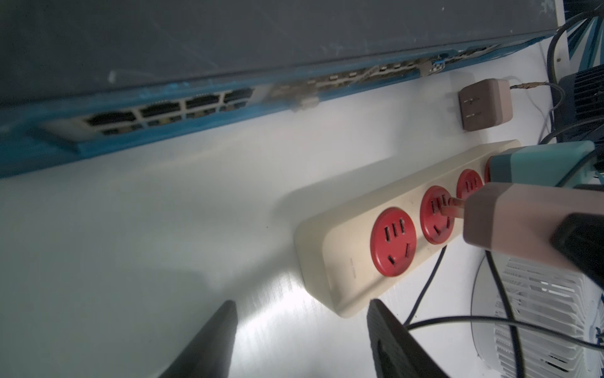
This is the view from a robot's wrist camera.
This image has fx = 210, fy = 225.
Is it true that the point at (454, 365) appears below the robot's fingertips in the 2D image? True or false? True.
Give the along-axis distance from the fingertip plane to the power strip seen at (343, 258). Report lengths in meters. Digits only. 0.017
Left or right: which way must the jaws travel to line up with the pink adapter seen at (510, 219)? right
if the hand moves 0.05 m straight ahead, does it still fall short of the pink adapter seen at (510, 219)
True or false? False.
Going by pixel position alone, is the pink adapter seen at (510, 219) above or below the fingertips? Above.
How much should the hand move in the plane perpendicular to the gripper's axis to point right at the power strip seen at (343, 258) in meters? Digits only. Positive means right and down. 0.021, -0.011
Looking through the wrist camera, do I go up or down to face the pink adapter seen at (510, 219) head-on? up
